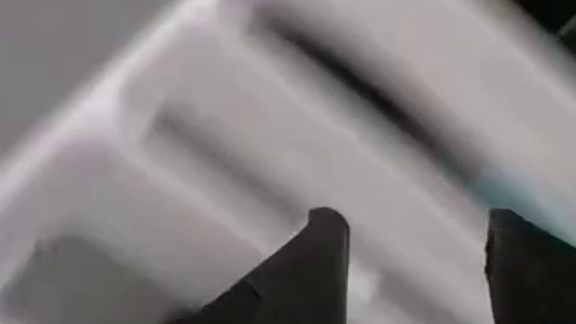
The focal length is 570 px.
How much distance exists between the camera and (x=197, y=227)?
201 millimetres

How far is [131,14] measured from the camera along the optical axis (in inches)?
9.39

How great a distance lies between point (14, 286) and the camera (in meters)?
0.175

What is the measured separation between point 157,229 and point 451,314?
0.129 metres

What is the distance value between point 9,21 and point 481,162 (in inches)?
8.14

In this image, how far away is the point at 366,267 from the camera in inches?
9.09

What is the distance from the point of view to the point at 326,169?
9.06 inches

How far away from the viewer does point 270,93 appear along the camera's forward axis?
0.706ft

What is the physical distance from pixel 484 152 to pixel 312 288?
21.9cm

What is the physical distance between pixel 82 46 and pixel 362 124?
121mm

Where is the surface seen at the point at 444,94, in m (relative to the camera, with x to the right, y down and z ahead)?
(0.077, -0.033, 0.267)

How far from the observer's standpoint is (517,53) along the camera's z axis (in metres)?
0.289

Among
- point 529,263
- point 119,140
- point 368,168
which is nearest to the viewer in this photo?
point 529,263

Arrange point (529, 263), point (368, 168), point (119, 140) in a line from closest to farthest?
1. point (529, 263)
2. point (119, 140)
3. point (368, 168)

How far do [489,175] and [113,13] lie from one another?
0.184 m

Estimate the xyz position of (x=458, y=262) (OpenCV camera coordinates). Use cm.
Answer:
(7.5, 4.4, 24.2)

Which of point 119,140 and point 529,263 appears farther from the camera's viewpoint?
point 119,140

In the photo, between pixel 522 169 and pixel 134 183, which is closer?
pixel 134 183

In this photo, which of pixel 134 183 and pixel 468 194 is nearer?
pixel 134 183

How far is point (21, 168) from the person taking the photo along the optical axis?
0.166m

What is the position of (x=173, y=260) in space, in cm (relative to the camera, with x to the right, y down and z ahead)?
(-3.7, 3.2, 19.5)

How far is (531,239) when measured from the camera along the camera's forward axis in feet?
0.274

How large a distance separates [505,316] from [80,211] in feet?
0.459
